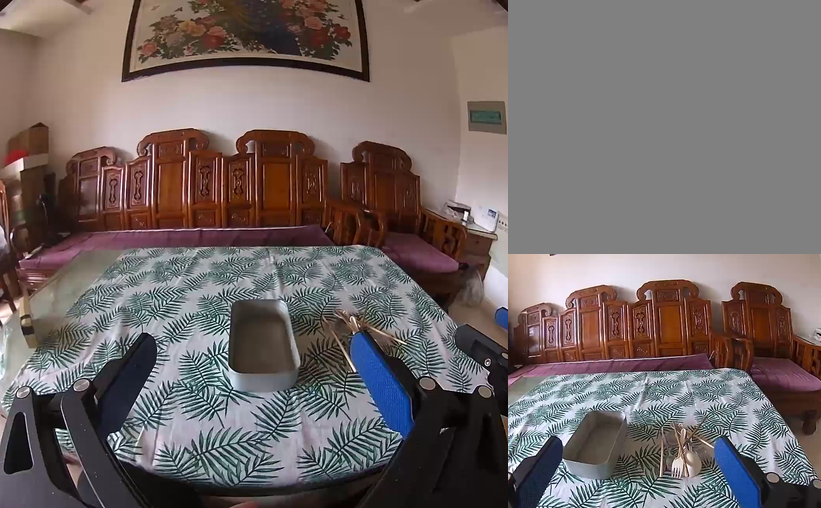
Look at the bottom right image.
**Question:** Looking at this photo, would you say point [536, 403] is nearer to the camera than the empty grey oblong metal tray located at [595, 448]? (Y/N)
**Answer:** N.

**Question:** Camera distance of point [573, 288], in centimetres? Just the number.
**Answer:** 150.0

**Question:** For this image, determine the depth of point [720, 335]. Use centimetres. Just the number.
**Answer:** 115.7

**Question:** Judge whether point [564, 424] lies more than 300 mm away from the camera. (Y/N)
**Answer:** Y.

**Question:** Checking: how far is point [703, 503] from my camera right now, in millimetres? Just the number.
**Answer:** 307

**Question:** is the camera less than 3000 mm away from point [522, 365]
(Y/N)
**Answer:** Y.

